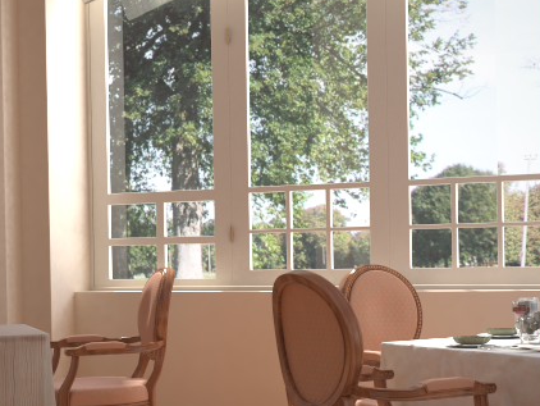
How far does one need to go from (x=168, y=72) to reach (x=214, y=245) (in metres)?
0.93

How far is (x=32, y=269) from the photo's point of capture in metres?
5.79

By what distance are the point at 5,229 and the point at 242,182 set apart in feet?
4.00

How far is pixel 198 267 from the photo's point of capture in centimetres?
578

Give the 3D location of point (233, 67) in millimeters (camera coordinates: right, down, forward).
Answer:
(-183, -676, 5723)

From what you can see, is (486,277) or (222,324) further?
(222,324)

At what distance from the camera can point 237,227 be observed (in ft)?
18.6

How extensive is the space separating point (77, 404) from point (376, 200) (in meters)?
1.71

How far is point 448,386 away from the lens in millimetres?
3095

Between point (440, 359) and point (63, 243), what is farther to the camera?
point (63, 243)

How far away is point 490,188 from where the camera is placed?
5150 mm

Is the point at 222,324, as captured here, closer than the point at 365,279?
No

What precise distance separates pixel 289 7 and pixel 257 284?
54.0 inches

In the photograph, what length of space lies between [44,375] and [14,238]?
147cm

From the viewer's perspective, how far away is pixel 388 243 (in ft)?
17.5

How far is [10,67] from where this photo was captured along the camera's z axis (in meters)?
5.82

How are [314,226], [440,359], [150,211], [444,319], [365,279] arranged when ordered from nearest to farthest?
[440,359] → [365,279] → [444,319] → [314,226] → [150,211]

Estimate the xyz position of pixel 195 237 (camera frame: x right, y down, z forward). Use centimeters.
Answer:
(-38, 18, 579)

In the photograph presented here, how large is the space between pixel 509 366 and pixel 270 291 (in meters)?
2.34

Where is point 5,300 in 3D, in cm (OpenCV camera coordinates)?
(-133, 49, 570)

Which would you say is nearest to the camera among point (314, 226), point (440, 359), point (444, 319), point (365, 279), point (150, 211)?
point (440, 359)

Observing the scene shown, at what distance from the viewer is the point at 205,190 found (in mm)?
5767

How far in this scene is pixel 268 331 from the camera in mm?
5422
